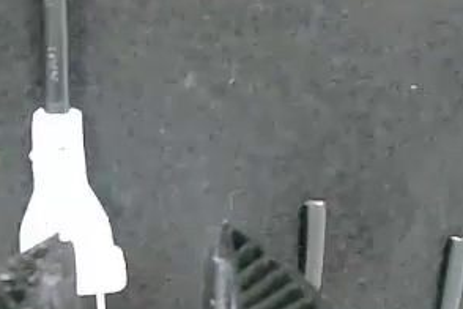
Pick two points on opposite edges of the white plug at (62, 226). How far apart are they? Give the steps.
Real size ~ 2.0 cm
Endpoints: (19, 240), (105, 214)
Apparent size = sqrt((105 - 19)**2 + (240 - 214)**2) = 90 px
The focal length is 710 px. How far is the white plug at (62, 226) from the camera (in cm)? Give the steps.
Depth = focal length * real size / apparent size = 710 * 2.0 / 90 = 15.8 cm
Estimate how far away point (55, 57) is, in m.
0.144
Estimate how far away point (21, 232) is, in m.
0.156
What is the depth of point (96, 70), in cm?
14.8
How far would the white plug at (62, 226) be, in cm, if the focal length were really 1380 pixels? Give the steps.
Depth = focal length * real size / apparent size = 1380 * 2.0 / 90 = 30.7 cm
